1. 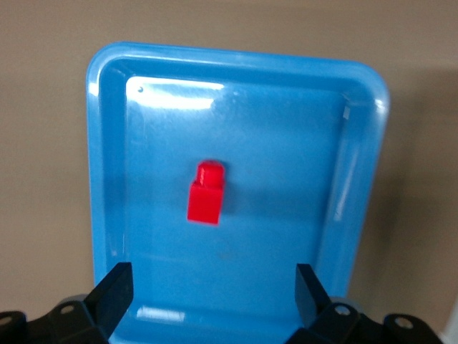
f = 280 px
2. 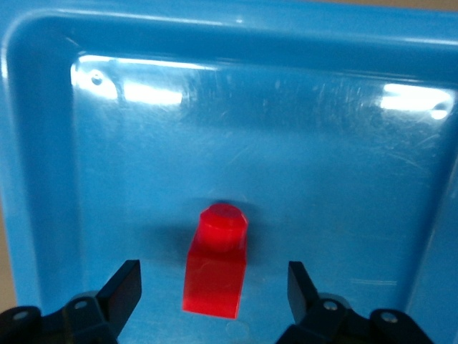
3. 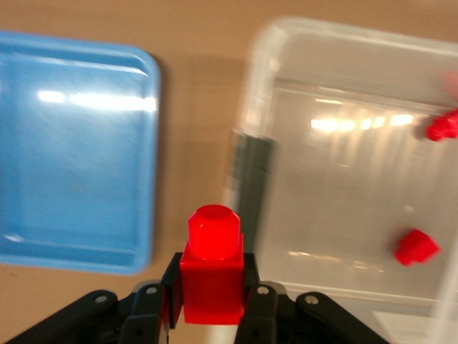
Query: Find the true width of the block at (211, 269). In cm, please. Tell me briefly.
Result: 3.1 cm
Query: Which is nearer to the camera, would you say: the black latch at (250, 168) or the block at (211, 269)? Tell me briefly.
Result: The closer one is the block.
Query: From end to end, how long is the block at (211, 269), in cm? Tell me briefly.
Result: Somewhere around 6.1 cm.
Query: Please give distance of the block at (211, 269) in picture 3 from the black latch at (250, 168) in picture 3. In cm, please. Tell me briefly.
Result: That's roughly 13.1 cm.
